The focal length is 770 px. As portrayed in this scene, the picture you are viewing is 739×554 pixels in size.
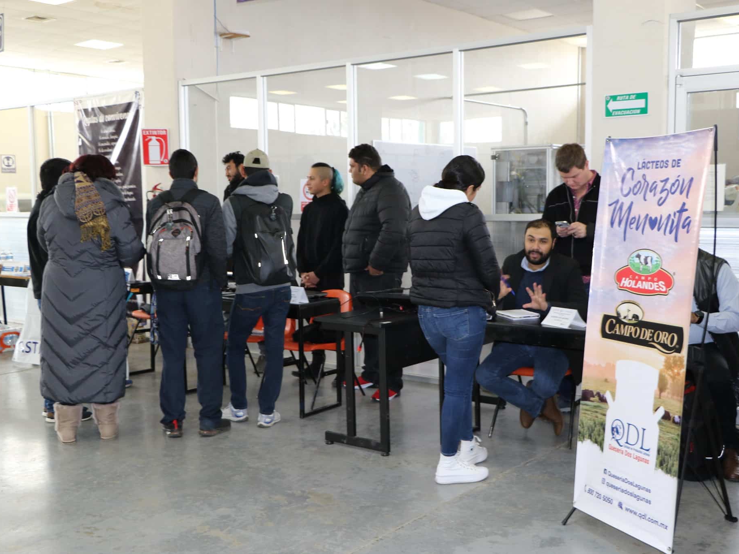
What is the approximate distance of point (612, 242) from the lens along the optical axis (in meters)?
2.74

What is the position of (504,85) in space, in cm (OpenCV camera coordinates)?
(151, -215, 866)

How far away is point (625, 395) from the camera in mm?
2681

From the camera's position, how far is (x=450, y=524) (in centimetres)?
296

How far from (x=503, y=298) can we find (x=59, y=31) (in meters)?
10.0

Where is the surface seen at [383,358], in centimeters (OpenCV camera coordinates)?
(7, 40, 374)

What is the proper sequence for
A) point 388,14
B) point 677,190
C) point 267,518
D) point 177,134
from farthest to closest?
point 388,14
point 177,134
point 267,518
point 677,190

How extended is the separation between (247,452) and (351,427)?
538mm

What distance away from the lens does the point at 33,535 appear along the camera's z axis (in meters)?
2.95

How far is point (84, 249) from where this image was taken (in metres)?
3.93

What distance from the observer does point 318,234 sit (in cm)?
519

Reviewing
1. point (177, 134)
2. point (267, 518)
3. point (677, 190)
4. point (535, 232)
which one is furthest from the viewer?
point (177, 134)

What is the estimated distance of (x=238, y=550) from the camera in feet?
9.07

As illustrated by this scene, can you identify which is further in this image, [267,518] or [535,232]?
[535,232]

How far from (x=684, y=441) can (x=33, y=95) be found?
16015 mm

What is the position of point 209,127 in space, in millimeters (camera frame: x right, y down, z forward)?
(-1357, -1270, 6596)

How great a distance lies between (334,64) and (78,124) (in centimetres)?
310

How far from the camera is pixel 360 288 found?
4.94 metres

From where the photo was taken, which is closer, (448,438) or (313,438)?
(448,438)

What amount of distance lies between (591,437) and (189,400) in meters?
2.97

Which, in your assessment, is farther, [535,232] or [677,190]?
[535,232]

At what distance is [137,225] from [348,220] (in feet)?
6.84

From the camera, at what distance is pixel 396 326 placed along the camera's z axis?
152 inches
